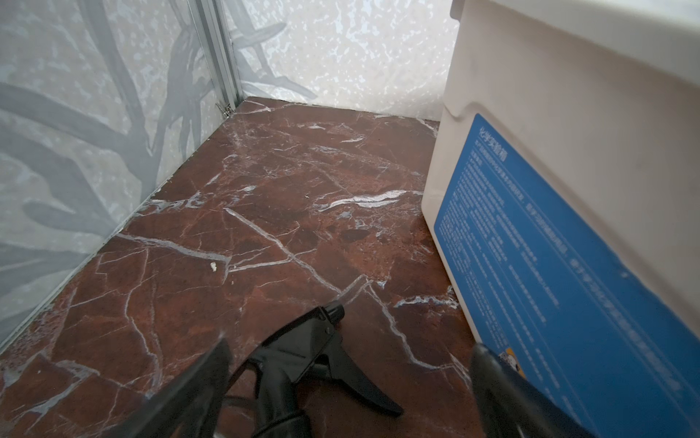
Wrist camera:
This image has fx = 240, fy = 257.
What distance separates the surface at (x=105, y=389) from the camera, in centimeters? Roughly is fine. 15 centimeters.
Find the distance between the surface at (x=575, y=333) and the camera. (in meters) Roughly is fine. 0.10 meters.
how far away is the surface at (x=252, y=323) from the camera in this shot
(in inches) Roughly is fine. 7 inches.
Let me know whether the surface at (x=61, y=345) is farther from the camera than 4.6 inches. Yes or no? Yes.
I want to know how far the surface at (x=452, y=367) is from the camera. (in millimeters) 163 millimeters.
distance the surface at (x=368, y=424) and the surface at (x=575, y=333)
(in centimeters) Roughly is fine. 11 centimeters.
